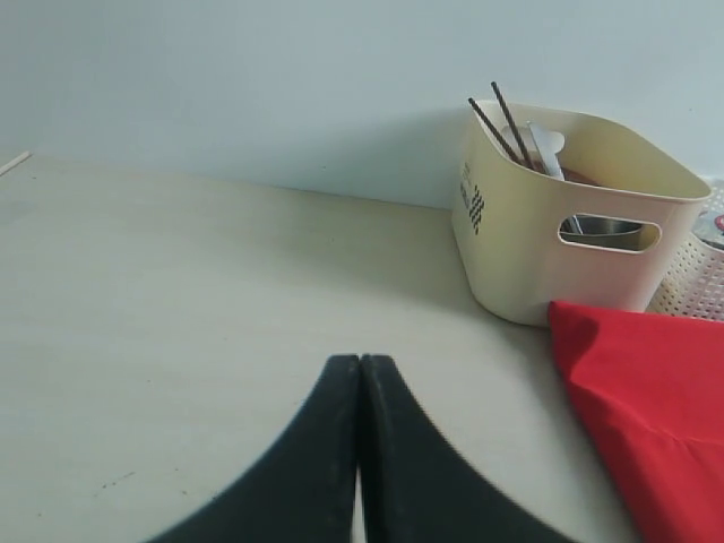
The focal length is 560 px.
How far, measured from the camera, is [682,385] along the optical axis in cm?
43.6

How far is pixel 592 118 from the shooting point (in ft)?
2.090

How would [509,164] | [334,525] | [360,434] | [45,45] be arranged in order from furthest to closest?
[45,45]
[509,164]
[360,434]
[334,525]

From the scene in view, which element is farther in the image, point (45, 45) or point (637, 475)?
point (45, 45)

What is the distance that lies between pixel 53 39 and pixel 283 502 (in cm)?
67.2

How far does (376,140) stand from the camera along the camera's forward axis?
0.660 metres

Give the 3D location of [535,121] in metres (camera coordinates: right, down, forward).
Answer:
(0.203, -0.144, 0.646)

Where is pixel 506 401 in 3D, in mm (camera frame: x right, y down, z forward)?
(108, 114, 413)

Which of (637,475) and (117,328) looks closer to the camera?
(637,475)

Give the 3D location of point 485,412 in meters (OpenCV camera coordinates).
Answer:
(0.090, 0.118, 0.399)

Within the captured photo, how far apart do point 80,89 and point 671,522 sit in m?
0.668

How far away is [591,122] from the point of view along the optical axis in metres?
0.639

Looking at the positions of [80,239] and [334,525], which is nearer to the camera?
[334,525]

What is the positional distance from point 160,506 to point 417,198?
0.479m

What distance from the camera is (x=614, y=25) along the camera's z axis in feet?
1.950

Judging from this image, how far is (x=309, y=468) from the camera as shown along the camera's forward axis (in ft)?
0.242

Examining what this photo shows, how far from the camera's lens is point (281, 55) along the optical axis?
0.610 meters

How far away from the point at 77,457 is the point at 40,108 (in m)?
0.469

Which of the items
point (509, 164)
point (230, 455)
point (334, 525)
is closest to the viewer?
point (334, 525)

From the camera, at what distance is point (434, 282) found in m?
0.547

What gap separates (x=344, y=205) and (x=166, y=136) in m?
0.223

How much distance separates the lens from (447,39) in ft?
1.969

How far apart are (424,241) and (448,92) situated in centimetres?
17.1
